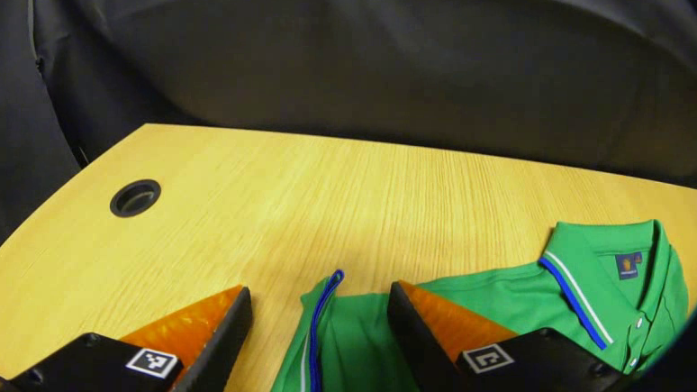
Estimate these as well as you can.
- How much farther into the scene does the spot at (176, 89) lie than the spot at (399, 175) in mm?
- 36 millimeters
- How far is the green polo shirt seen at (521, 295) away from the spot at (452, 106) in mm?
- 176 millimeters
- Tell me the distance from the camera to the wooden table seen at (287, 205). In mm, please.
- 200 millimeters
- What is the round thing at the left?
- It is a round black-rimmed hole in the tabletop.
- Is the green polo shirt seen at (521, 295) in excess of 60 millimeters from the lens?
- Yes
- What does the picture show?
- A robot gripper with orange-padded fingers is over a green collared shirt lying on a light wooden table, with dark fabric behind.
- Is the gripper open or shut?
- Open
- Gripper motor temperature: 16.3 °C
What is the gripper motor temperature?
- 16.3 °C
